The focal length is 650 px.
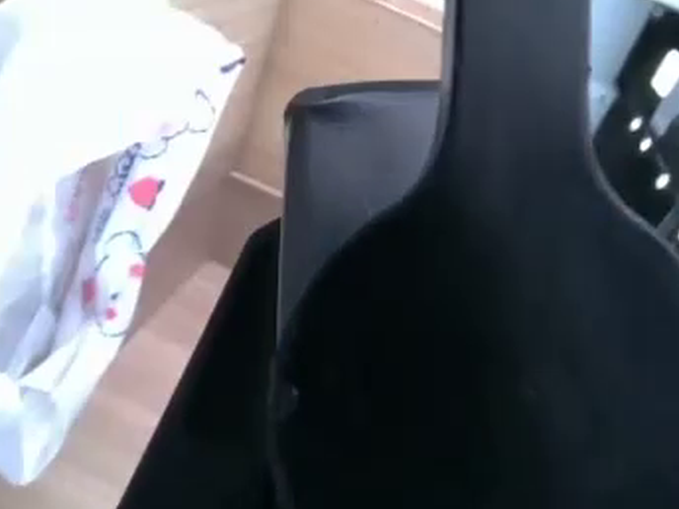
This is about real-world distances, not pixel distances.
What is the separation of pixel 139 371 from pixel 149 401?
0.04 metres

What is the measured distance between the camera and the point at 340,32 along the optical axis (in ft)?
2.58

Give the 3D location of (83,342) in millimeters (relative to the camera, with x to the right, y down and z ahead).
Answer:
(-206, 71, 517)

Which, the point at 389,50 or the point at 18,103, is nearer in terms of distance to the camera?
the point at 18,103

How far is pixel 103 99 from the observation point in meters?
0.35

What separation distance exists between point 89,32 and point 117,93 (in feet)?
0.11

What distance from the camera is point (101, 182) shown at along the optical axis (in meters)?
0.50

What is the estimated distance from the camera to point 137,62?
1.163 feet

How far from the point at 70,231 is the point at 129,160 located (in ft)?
0.25

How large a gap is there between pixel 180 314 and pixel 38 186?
49.5 cm

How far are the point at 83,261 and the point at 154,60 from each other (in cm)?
22.7

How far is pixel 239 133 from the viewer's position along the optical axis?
835mm

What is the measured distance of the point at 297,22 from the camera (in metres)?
0.79

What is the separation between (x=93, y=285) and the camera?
0.53 metres

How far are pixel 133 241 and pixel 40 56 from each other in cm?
22.3

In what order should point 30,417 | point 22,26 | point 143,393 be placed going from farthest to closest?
point 143,393
point 30,417
point 22,26

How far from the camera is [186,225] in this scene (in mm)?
787

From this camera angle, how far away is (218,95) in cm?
47.0

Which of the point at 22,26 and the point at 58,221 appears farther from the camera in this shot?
the point at 58,221

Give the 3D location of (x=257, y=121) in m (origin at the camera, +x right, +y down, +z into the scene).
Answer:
(-0.106, -0.176, 0.853)

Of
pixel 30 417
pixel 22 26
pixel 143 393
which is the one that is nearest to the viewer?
pixel 22 26

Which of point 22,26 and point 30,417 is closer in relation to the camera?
point 22,26

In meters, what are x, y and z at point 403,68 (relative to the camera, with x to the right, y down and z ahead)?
(0.079, -0.226, 0.786)
